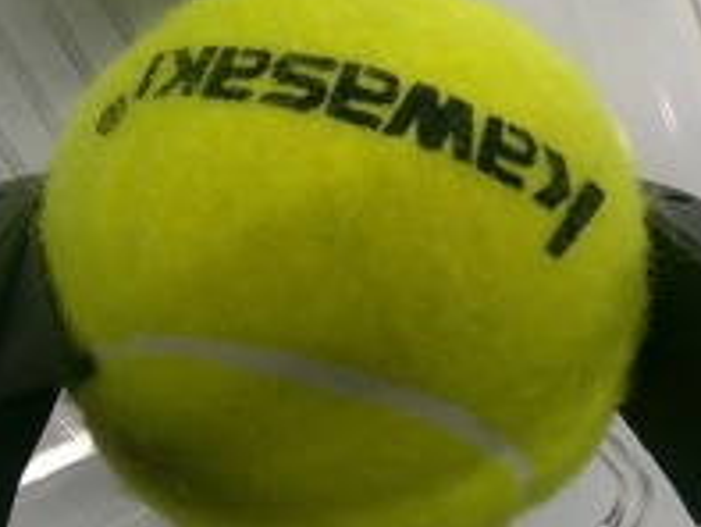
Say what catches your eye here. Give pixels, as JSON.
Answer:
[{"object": "yellow tennis ball", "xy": [346, 265]}]

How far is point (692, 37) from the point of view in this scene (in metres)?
0.154

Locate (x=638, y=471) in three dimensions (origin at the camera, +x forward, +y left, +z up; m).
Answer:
(0.181, -0.066, -0.048)

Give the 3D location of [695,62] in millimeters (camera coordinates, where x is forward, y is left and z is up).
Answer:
(156, -67, 39)

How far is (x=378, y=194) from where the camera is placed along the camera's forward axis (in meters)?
0.068

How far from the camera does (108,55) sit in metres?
0.138

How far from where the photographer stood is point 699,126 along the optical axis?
160 millimetres

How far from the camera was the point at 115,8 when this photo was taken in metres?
0.136

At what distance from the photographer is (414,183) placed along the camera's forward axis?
6.8 cm

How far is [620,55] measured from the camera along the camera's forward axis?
15.3 centimetres

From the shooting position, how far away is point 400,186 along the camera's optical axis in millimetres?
68
